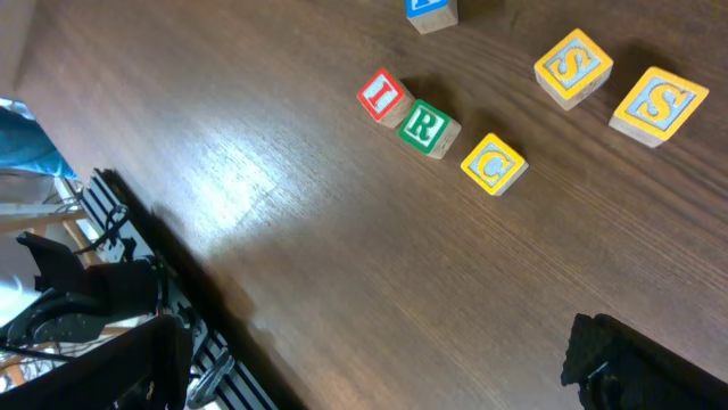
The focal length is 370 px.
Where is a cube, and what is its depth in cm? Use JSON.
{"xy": [494, 164], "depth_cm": 23.9}
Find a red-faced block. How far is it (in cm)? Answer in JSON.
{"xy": [385, 97], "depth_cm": 27.7}
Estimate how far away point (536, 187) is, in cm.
25.4
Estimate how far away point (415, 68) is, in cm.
29.7
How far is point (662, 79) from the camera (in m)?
0.197
